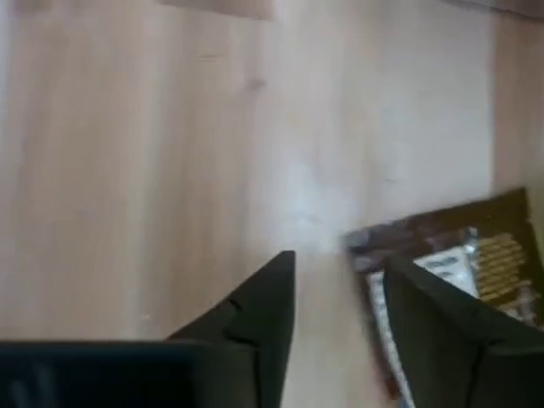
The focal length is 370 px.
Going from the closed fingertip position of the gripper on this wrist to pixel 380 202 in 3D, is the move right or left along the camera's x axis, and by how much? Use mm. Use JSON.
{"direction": "right", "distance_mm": 19}

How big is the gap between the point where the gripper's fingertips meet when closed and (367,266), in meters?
0.027

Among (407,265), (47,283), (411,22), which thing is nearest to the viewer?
(407,265)

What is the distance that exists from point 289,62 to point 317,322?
9.4 cm

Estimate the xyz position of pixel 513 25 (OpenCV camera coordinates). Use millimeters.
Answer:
(104, -77, 148)

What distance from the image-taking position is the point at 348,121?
13.5 cm

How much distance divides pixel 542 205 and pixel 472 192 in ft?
0.111

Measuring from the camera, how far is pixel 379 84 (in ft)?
0.452

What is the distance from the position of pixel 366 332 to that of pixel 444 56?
0.370 ft

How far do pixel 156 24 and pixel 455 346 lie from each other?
131 millimetres

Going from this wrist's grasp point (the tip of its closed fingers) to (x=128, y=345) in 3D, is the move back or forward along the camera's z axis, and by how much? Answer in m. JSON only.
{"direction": "back", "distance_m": 0.070}

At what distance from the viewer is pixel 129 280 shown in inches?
4.82

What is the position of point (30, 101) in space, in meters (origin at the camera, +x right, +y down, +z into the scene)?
(-0.076, -0.032, 0.123)

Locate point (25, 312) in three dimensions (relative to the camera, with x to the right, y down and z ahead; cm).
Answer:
(-7.4, 3.3, 11.8)

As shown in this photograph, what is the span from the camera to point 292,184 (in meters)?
0.131

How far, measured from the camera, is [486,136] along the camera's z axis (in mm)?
142

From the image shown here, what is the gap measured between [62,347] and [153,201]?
0.300 feet

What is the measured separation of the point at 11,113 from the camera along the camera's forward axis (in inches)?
4.81

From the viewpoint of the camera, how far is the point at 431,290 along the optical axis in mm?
75

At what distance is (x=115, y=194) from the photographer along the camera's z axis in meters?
0.124

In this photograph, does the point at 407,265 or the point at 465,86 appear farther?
the point at 465,86

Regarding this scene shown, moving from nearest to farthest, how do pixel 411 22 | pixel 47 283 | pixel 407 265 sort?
pixel 407 265, pixel 47 283, pixel 411 22

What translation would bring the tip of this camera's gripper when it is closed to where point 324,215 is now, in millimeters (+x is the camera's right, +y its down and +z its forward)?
(-2, -15, 24)

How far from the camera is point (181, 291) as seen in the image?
0.407 feet

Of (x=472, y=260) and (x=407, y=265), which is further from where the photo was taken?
(x=472, y=260)

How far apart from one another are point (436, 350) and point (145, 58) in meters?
0.123
